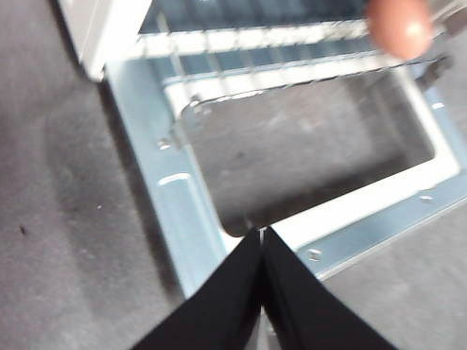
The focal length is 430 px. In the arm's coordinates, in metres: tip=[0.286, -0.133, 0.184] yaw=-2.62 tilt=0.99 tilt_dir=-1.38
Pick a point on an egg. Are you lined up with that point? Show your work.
Egg: at (399, 20)
Going straight down, the gripper lands at: (142, 320)
Gap right in the picture ≈ 0.144 m
Gap up in the picture ≈ 0.207 m
Picture right, in the arm's axes = (cos(yaw), sin(yaw)) = (cos(-2.62), sin(-2.62)) = (-0.867, -0.498)
Picture up, in the arm's axes = (-sin(yaw), cos(yaw)) = (0.498, -0.867)
Move = gap right · picture right + gap up · picture up = 0.144 · (-0.867, -0.498) + 0.207 · (0.498, -0.867) = (-0.022, -0.251) m
New position = tip + move = (0.286, -0.133) + (-0.022, -0.251) = (0.264, -0.384) m
Length of the move = √((-0.022)² + (-0.251)²) = 0.252 m
Lined up (within 0.02 m)? 0.252 ≥ 0.02, so no
